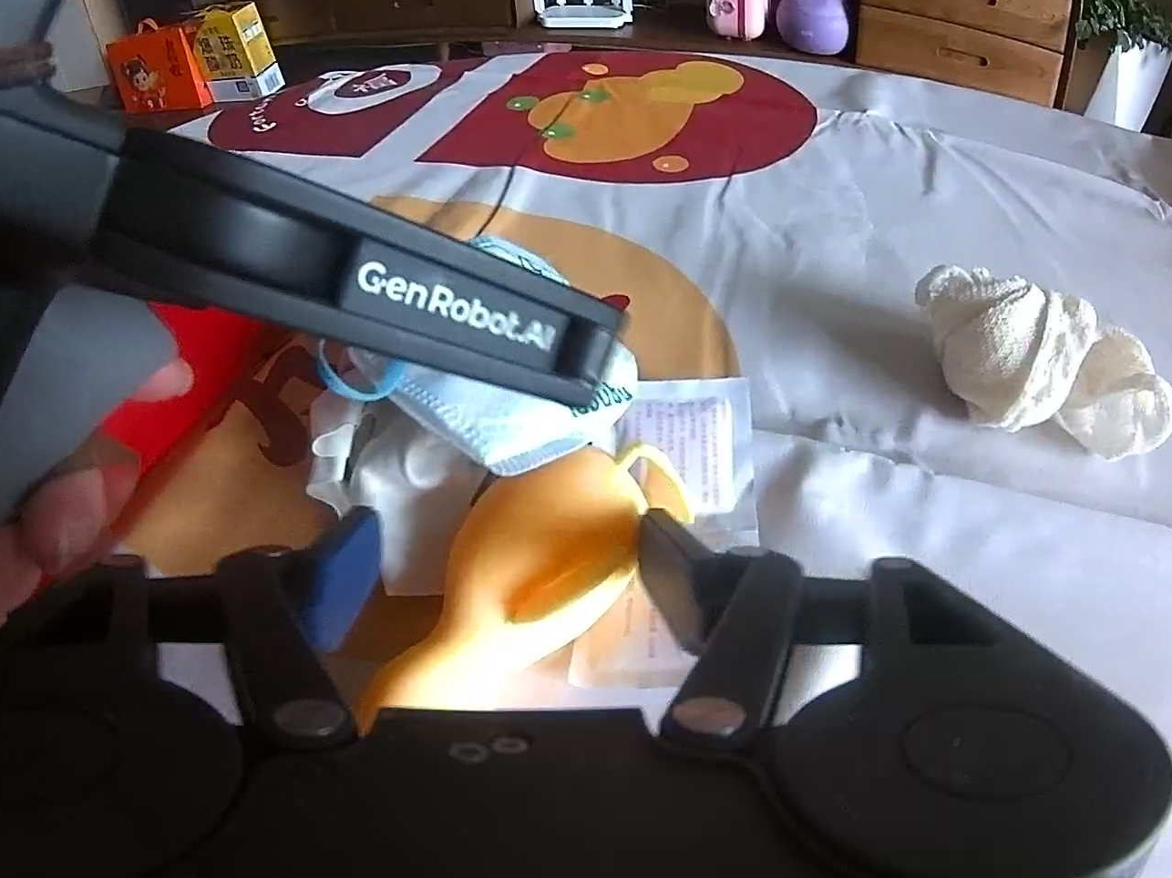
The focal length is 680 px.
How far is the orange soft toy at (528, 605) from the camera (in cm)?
16.4
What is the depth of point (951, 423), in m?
0.20
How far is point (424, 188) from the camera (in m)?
0.35
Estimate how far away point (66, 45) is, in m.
2.31
